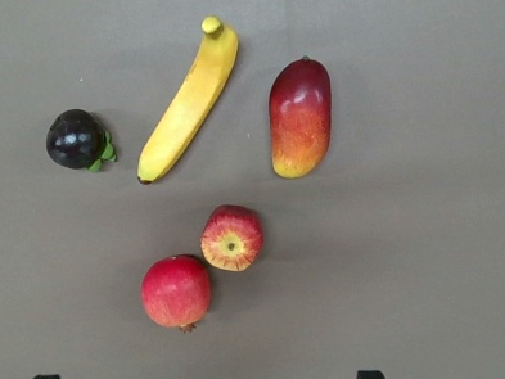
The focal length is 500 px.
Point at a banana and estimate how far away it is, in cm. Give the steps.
Location: (212, 64)
Edges: (154, 181), (226, 25)
Size in the image = √((226 - 154)² + (181 - 25)²) = 172 px
Real size ≈ 17.6 cm
Depth = focal length · real size / size in the image = 500 · 17.6 / 172 = 51.2 cm
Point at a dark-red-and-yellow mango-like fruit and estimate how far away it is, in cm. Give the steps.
Location: (301, 88)
Edges: (300, 59), (300, 176)
Size in the image = 176 - 59 = 117 px
Real size ≈ 11.7 cm
Depth = focal length · real size / size in the image = 500 · 11.7 / 117 = 50.0 cm
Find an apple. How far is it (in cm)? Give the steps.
Location: (233, 231)
Edges: (222, 268), (242, 207)
Size in the image = √((242 - 222)² + (268 - 207)²) = 64 px
Real size ≈ 6.9 cm
Depth = focal length · real size / size in the image = 500 · 6.9 / 64 = 53.9 cm
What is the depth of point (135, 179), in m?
0.570
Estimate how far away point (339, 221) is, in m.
0.570
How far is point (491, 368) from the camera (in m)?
0.605
